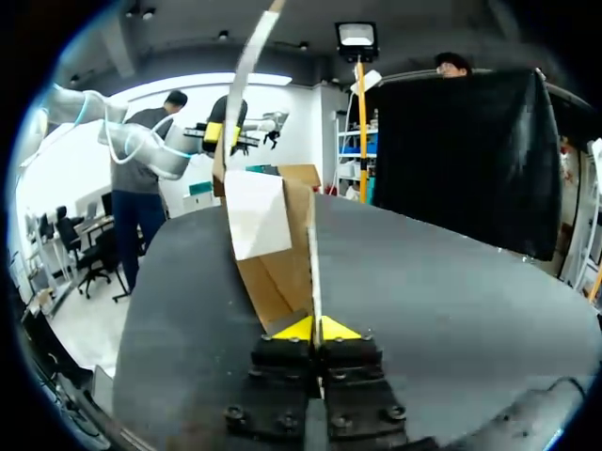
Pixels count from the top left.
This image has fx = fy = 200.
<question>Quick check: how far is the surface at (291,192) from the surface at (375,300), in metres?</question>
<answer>0.169 metres</answer>
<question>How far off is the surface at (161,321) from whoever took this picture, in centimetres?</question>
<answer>16.8 centimetres</answer>
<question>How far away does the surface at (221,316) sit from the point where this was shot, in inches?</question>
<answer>7.6 inches</answer>
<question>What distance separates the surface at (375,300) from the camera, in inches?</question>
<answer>8.6 inches</answer>
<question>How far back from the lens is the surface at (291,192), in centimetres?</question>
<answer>11.3 centimetres</answer>
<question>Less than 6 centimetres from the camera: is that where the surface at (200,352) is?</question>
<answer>no</answer>
